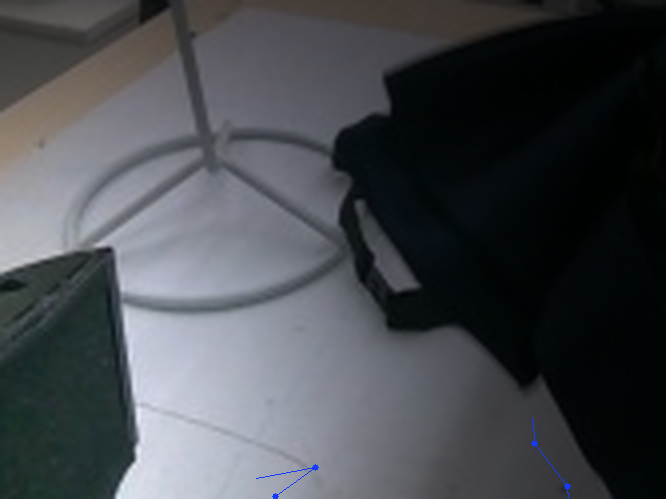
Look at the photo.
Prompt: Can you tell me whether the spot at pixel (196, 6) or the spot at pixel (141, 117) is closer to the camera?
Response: the spot at pixel (141, 117)

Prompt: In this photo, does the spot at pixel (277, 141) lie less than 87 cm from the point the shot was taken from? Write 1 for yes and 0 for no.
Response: 1

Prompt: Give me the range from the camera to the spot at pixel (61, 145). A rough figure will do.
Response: 46 cm

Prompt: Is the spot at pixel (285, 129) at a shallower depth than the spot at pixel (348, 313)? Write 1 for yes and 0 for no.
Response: 0

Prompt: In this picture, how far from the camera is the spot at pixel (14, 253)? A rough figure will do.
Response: 40 cm

